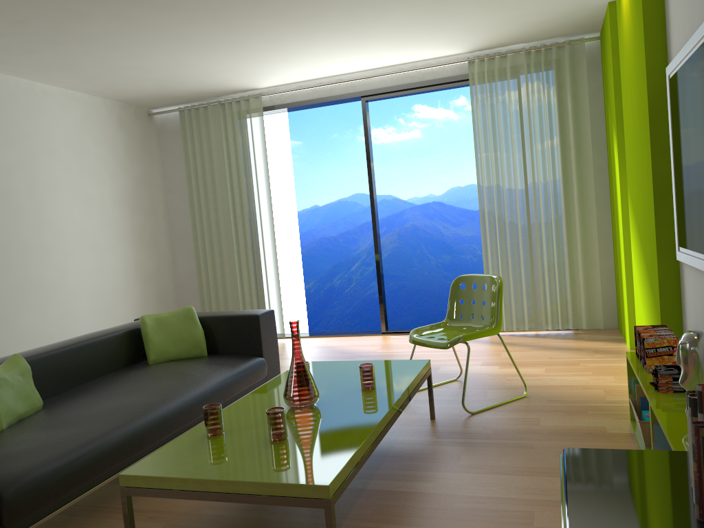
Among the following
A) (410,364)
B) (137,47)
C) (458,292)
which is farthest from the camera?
(137,47)

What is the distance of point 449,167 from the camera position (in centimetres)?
1203

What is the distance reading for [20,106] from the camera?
16.8 ft

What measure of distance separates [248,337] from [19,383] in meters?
1.47

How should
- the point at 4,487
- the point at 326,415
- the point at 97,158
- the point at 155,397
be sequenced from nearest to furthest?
the point at 4,487, the point at 326,415, the point at 155,397, the point at 97,158

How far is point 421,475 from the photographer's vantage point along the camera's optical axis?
2767 millimetres

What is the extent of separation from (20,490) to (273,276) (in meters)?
4.33

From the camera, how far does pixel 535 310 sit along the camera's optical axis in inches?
223

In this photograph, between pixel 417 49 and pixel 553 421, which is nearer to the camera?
pixel 553 421

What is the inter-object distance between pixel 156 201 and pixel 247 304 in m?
1.55

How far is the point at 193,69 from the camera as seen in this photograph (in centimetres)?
532

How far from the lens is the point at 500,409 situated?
11.8 feet

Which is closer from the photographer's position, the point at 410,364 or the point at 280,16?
the point at 410,364

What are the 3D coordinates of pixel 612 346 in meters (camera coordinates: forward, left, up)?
(4.90, -2.10, -0.66)

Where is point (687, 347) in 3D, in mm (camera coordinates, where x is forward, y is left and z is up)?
(2140, -1179, -293)

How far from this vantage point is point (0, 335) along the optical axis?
15.7ft

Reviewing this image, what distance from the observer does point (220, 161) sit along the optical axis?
21.4 ft

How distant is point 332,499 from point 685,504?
1.10 meters

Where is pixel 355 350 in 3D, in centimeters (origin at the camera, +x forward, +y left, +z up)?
(565, -3, -80)

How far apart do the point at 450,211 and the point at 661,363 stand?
952cm

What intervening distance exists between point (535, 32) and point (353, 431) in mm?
4102

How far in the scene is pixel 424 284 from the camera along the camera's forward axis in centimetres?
1234

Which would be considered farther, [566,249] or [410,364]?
[566,249]
